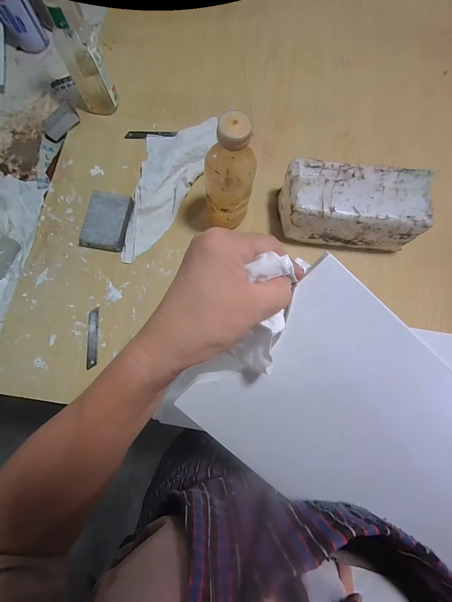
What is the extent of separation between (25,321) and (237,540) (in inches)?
17.85

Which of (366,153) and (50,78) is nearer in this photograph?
(366,153)

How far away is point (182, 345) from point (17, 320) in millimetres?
435

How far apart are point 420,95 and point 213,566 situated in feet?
2.741

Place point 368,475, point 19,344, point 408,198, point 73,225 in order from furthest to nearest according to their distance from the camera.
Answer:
point 73,225, point 19,344, point 408,198, point 368,475

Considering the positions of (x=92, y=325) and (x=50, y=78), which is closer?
(x=92, y=325)

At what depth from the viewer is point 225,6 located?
0.623 metres

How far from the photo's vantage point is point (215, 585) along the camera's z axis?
167mm

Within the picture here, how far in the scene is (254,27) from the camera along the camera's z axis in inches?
24.45

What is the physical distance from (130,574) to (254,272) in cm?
23.0

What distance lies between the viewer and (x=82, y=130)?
0.553m

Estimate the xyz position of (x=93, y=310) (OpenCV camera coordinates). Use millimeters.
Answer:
(-225, 15, 475)

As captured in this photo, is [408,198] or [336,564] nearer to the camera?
[336,564]

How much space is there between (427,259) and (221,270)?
19.65 inches

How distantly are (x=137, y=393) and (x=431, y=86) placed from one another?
0.821 m

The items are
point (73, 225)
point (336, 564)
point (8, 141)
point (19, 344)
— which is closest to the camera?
point (336, 564)

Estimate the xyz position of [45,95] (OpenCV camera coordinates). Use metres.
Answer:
(-0.383, -0.437, 0.591)

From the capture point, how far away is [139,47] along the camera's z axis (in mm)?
602

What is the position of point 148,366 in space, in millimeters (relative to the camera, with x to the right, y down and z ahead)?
(-48, 40, 173)

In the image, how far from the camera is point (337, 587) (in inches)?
7.27

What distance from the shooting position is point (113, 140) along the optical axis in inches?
21.65

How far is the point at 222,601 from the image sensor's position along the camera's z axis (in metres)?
0.160

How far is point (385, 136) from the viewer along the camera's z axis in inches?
22.14
